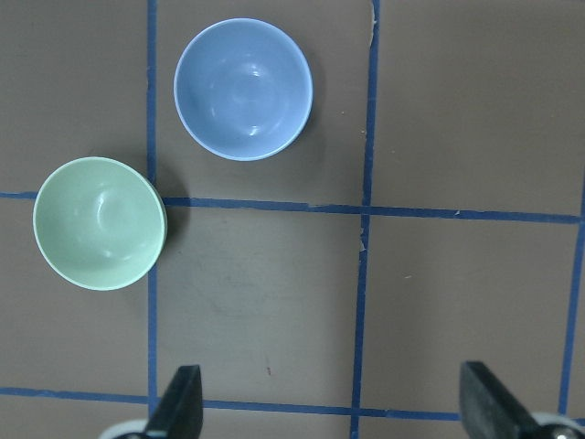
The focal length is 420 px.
The green bowl has a width of 14 centimetres.
In camera coordinates, the green bowl has a depth of 47 centimetres.
